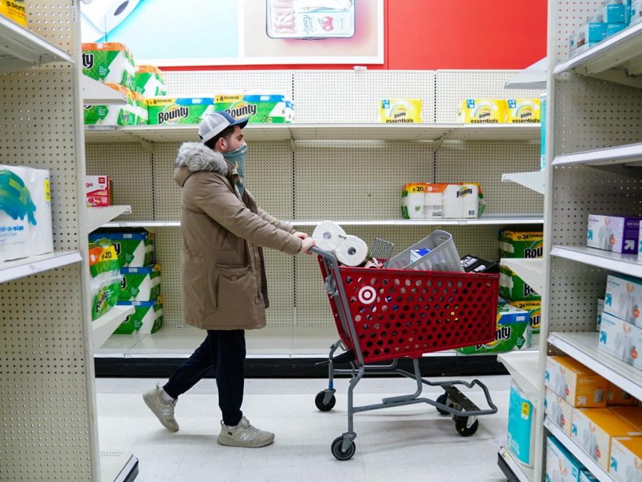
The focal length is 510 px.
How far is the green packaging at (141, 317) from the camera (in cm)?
404.3
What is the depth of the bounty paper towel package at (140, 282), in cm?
400.8
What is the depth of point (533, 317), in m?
3.863
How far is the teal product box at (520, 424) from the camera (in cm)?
217.4
